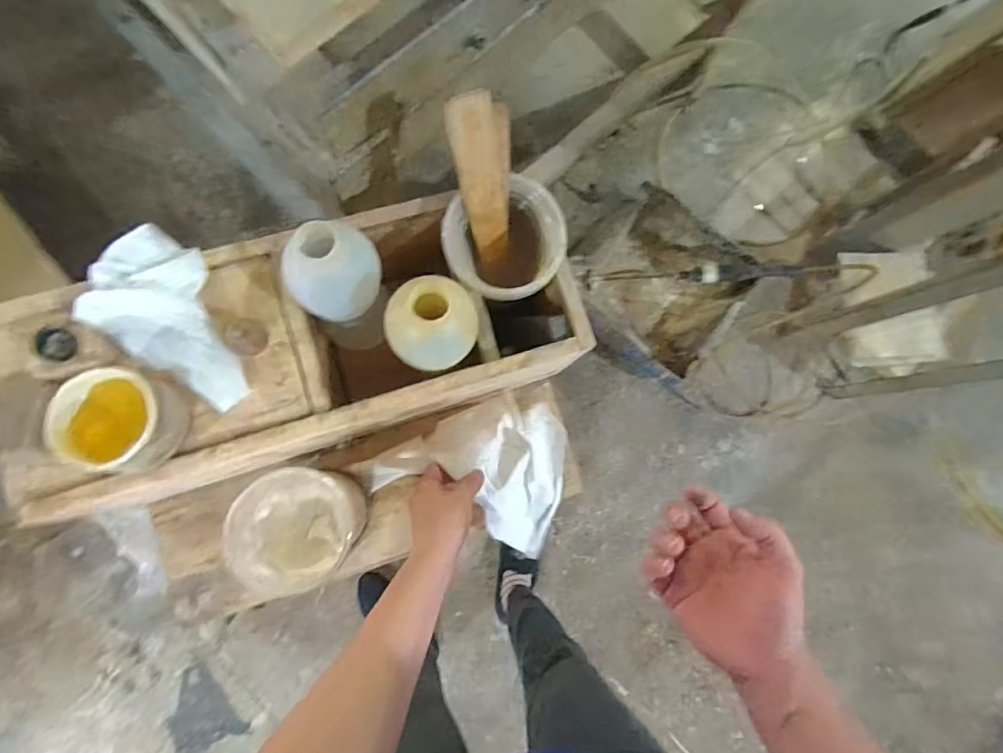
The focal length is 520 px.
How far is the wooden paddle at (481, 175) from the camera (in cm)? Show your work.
Endpoints: (465, 92), (499, 259)
Physical span ≈ 15.6 cm
Span in pixels = √((499 - 465)² + (259 - 92)²) = 170 px
Depth = focal length · physical span / span in pixels = 520 · 15.6 / 170 = 47.7 cm
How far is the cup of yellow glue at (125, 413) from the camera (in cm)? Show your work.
Endpoints: (42, 422), (190, 422)
Physical span ≈ 11.9 cm
Span in pixels = 190 - 42 = 148 px
Depth = focal length · physical span / span in pixels = 520 · 11.9 / 148 = 41.8 cm
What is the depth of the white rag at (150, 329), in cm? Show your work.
Endpoints: (85, 291), (249, 394)
Physical span ≈ 16.7 cm
Span in pixels = √((249 - 85)² + (394 - 291)²) = 194 px
Depth = focal length · physical span / span in pixels = 520 · 16.7 / 194 = 44.8 cm
